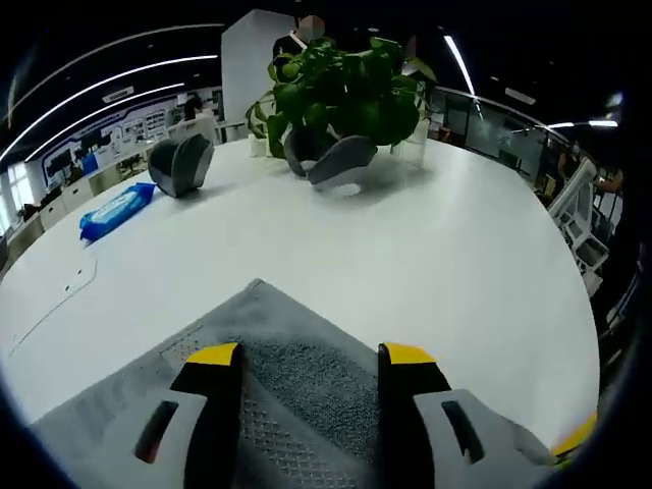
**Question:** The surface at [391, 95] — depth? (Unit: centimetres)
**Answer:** 29.5 cm

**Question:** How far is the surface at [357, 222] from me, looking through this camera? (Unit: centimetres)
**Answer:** 24.4 cm

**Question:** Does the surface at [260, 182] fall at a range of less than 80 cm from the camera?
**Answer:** Yes

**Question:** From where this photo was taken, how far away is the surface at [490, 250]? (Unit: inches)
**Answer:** 8.0 in

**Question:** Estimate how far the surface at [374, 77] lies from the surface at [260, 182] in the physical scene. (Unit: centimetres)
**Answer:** 27.0 cm

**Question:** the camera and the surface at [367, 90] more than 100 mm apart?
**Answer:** Yes

